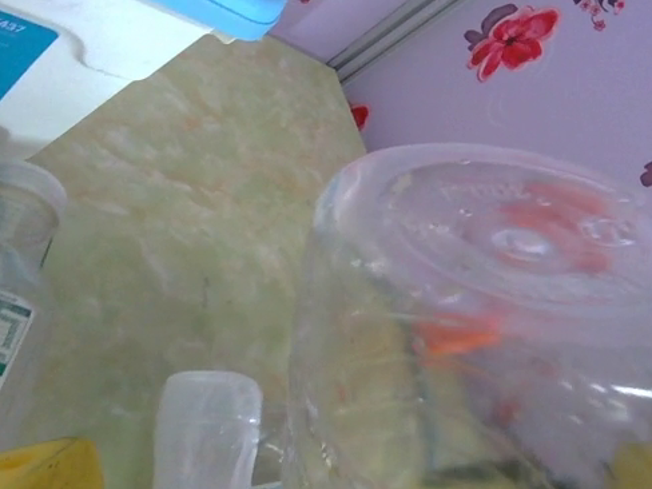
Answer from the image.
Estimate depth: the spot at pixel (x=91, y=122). Looks like 0.361 meters.
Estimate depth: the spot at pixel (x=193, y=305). Looks like 0.362 meters.
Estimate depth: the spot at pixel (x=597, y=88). Looks like 0.618 meters.
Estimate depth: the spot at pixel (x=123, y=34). Looks like 0.218 meters.
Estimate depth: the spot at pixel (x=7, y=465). Looks like 0.075 meters.
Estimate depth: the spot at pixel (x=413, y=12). Looks like 0.714 meters.
